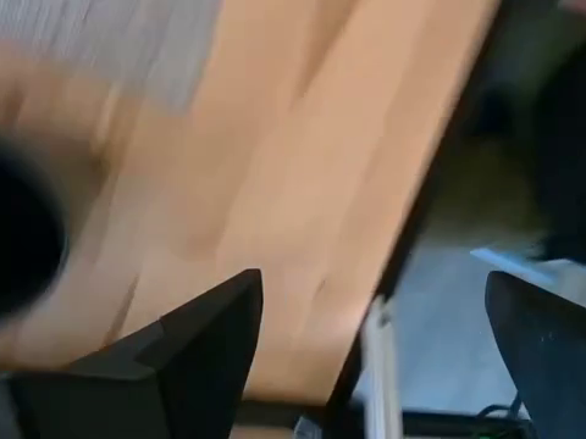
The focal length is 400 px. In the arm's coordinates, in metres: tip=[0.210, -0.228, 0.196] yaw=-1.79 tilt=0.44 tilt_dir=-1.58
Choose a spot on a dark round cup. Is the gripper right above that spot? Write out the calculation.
Dark round cup: at (7, 223)
Spot straight below the gripper: (242, 182)
Gap right in the image ≈ -0.149 m
Gap up in the image ≈ -0.017 m
Image right, in the arm's axes = (cos(yaw), sin(yaw)) = (cos(-1.79), sin(-1.79)) = (-0.217, -0.976)
Image up, in the arm's axes = (-sin(yaw), cos(yaw)) = (0.976, -0.217)
Move = gap right * image right + gap up * image up = -0.149 * (-0.217, -0.976) + (-0.017) * (0.976, -0.217) = (0.016, 0.149) m
New position = tip + move = (0.210, -0.228) + (0.016, 0.149) = (0.226, -0.079) m
Distance to move = sqrt(0.016^2 + 0.149^2) = 0.150 m
Lined up (within 0.02 m)? 0.150 >= 0.02, so no
